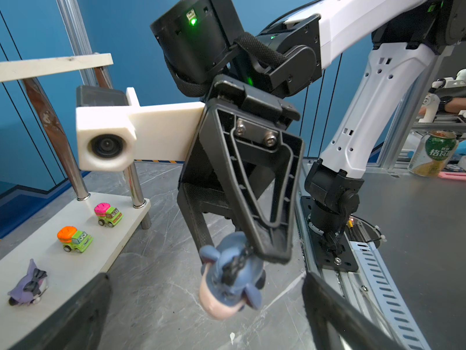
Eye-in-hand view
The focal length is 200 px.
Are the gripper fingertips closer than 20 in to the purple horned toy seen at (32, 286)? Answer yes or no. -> Yes.
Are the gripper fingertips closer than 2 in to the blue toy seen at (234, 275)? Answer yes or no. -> Yes.
